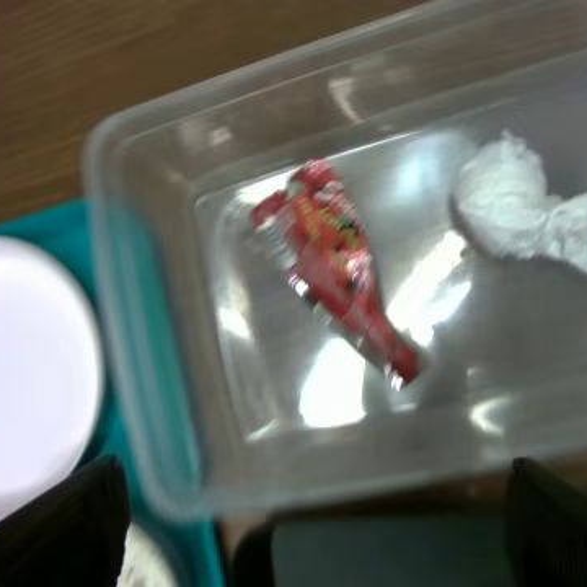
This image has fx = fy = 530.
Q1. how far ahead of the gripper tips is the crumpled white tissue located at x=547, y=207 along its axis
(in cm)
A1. Around 19.5 centimeters forward.

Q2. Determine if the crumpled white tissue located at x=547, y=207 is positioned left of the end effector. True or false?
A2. False

